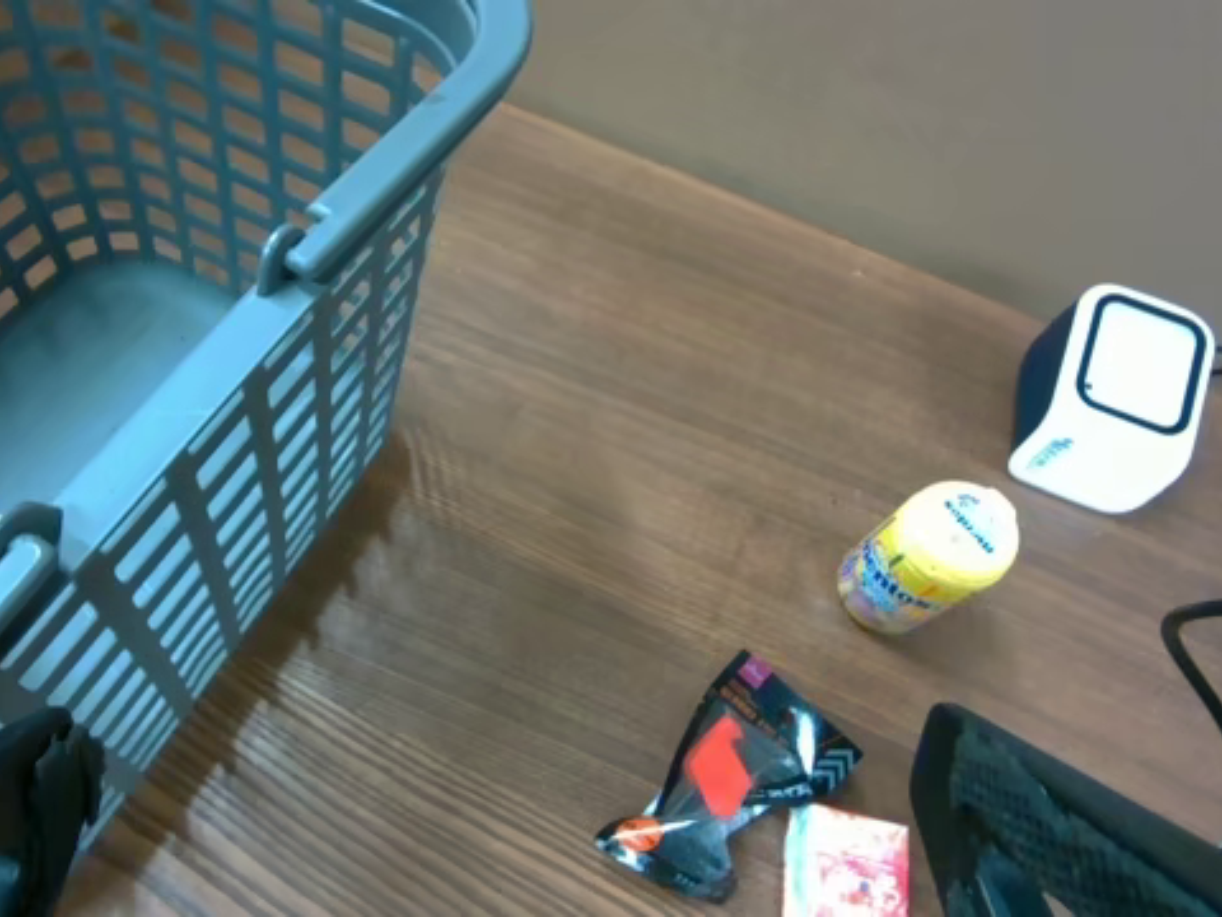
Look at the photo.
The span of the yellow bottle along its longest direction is 0.104 m.
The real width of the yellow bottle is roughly 0.056 m.
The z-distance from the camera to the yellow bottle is 0.421 m.
